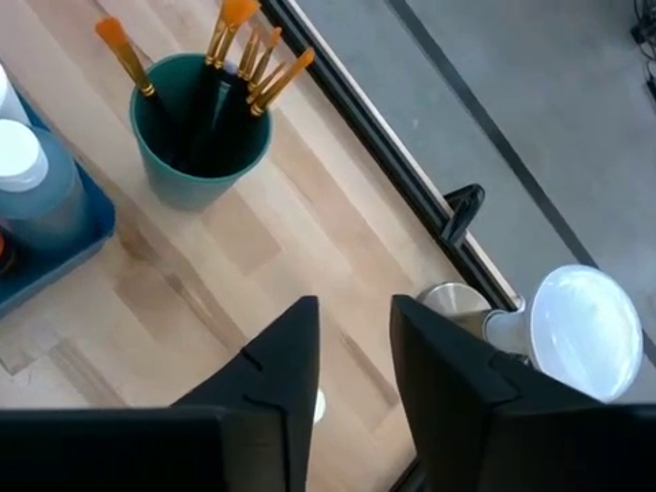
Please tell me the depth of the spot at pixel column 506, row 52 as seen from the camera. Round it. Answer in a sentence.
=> It's 1.84 meters away.
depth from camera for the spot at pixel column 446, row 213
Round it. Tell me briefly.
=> About 0.46 meters.
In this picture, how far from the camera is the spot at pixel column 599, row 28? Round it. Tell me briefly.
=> 2.11 meters from the camera.
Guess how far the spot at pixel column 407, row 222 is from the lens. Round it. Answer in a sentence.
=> It's roughly 0.46 meters from the lens.
